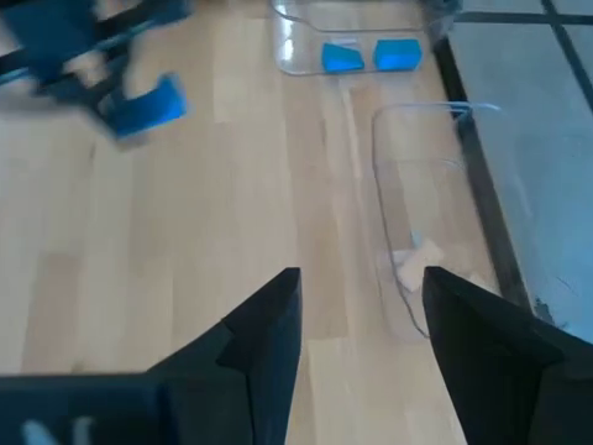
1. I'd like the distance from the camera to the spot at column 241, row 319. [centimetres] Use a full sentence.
The estimated depth of the spot at column 241, row 319 from the camera is 7.6 centimetres.
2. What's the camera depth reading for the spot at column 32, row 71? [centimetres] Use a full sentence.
The image puts the spot at column 32, row 71 at a depth of 30.0 centimetres.
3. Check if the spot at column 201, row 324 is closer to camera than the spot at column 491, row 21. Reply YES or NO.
YES
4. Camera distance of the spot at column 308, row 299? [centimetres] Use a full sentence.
From the viewpoint of this photo, the spot at column 308, row 299 is 45.9 centimetres away.
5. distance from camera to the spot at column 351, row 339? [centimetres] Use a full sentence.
Seen from the camera, the spot at column 351, row 339 lies at a depth of 44.6 centimetres.
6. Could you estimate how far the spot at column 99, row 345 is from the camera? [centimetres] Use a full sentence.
The spot at column 99, row 345 is at a depth of 42.6 centimetres.
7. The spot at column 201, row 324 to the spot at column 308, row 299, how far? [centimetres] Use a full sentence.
The 3D distance between the spot at column 201, row 324 and the spot at column 308, row 299 comes to 12.0 centimetres.
